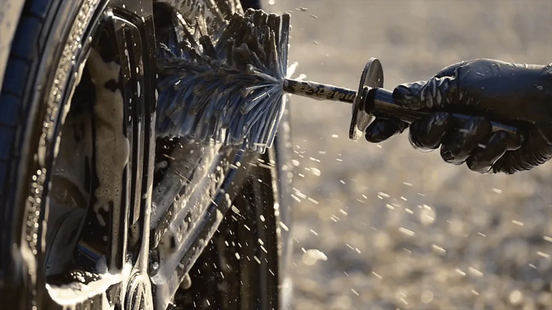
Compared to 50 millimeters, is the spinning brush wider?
yep

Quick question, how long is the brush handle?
Looks like 121 millimeters.

